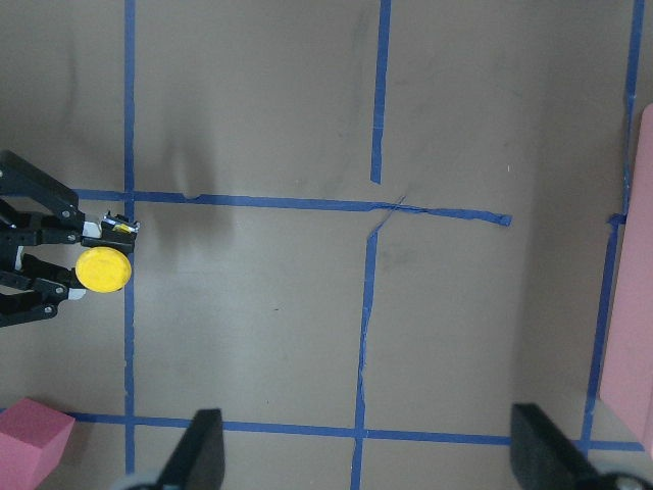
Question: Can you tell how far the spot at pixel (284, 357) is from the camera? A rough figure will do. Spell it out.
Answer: forty-nine centimetres

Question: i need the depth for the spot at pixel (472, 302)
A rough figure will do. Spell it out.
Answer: forty-eight centimetres

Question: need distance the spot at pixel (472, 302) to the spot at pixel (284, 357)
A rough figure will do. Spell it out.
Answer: twenty centimetres

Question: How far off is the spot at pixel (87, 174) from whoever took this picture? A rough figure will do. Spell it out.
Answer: forty-seven centimetres

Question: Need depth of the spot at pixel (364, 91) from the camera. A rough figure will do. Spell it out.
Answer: forty-five centimetres

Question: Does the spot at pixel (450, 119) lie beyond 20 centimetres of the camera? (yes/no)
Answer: yes

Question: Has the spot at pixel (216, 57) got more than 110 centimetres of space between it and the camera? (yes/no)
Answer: no

